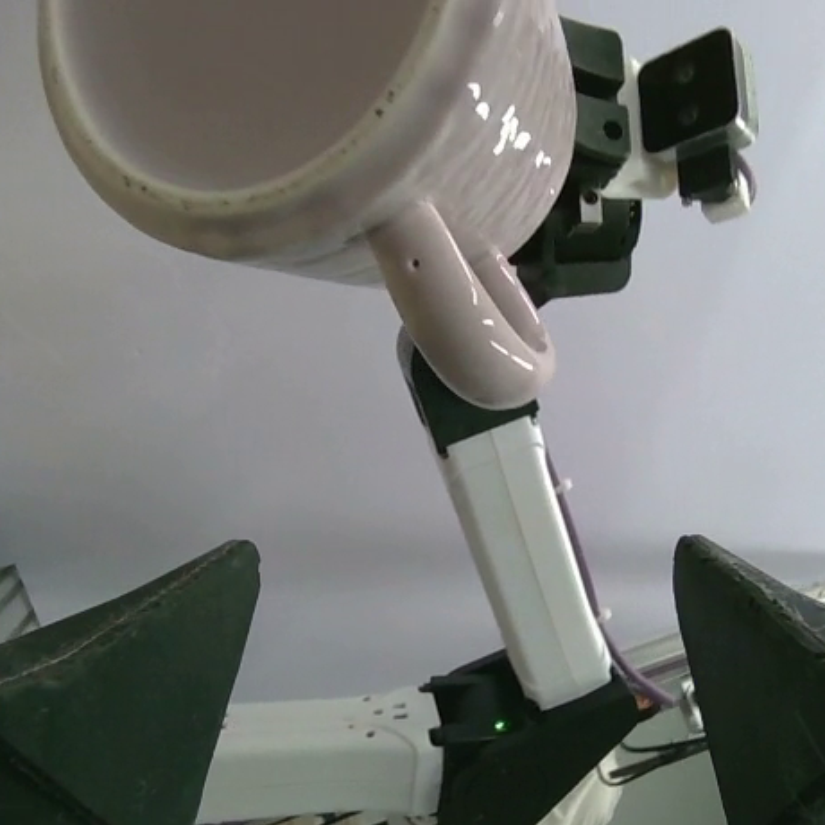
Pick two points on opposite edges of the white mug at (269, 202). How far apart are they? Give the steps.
Actual size ≈ 10.8 cm
Endpoints: (106, 202), (553, 202)
Size in pixels = 553 - 106 = 447 px
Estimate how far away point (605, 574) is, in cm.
77.6
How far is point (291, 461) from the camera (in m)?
0.66
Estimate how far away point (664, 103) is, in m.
0.28
